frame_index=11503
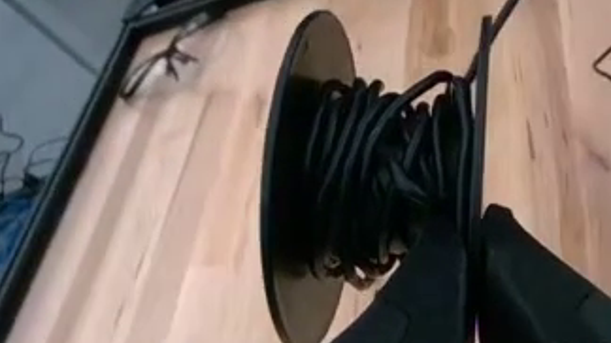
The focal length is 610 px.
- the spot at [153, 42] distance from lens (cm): 75
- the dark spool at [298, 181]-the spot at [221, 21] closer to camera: dark spool at [298, 181]
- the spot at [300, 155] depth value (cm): 12
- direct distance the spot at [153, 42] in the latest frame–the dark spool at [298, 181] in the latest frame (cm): 67
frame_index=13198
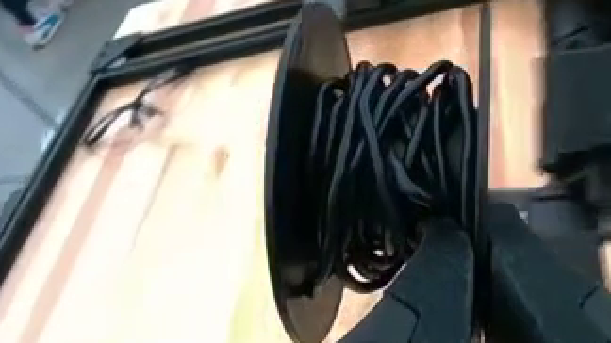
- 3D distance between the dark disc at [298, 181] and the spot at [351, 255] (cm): 2
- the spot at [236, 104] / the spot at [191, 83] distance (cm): 9
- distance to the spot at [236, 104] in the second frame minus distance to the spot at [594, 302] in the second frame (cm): 61
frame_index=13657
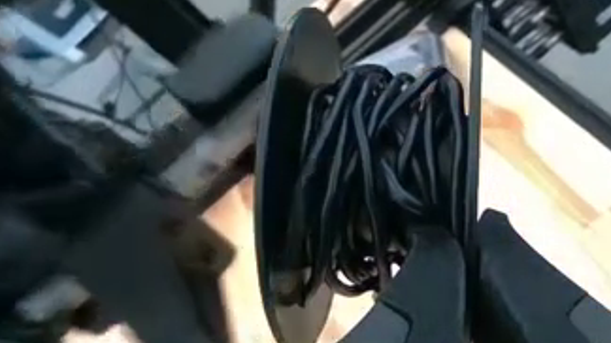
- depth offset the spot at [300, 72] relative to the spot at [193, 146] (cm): -5
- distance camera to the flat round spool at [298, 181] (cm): 13
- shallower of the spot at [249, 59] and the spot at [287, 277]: spot at [287, 277]
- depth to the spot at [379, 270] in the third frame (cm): 12
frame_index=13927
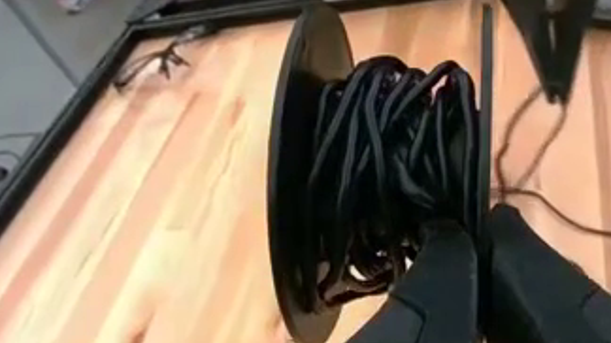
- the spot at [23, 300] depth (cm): 60
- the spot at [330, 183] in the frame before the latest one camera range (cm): 12
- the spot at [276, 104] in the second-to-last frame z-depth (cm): 12
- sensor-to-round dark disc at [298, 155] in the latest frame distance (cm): 12
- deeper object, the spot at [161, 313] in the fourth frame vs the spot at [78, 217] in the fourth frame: spot at [78, 217] in the fourth frame
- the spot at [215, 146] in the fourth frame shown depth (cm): 65
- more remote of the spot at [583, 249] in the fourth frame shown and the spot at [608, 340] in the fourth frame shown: spot at [583, 249] in the fourth frame shown
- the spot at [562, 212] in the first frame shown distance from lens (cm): 37
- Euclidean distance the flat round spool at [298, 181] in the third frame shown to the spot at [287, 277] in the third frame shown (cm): 2
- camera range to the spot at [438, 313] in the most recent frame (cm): 7
